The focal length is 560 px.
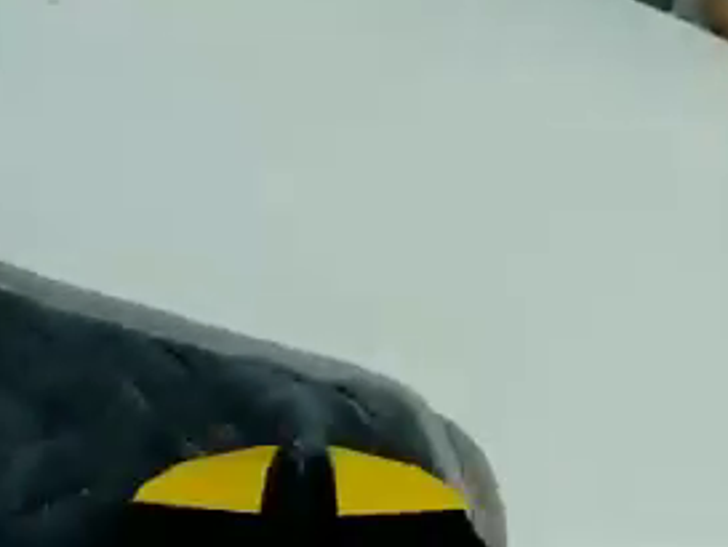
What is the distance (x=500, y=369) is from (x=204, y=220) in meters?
0.12

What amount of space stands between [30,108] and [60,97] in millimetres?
17

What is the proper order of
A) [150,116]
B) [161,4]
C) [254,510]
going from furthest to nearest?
1. [161,4]
2. [150,116]
3. [254,510]

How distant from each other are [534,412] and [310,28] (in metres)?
0.30

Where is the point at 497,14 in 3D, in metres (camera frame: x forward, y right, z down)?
(0.483, 0.133, -0.238)

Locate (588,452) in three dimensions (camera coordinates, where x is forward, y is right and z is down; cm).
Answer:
(16.3, 7.1, 5.8)

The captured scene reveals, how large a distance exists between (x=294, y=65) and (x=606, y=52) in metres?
0.34

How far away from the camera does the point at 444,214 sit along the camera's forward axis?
0.773 feet

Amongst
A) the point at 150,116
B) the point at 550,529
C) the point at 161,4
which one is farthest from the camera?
the point at 161,4

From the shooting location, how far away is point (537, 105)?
0.34 metres

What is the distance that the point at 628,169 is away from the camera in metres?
0.31

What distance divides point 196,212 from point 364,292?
0.228ft

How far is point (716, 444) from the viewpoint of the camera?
172 mm

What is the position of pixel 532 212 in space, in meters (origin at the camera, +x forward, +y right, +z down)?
(0.250, 0.078, -0.026)

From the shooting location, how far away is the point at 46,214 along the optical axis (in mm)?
183

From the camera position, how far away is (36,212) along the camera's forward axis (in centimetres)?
18.2

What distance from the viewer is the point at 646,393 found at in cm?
18.5

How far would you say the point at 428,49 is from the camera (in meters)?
0.38

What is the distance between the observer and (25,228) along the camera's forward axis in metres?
0.18

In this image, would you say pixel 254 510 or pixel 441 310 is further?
pixel 441 310

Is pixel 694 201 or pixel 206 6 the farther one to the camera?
pixel 206 6

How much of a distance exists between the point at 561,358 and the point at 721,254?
0.15 meters

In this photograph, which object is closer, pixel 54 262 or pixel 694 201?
pixel 54 262
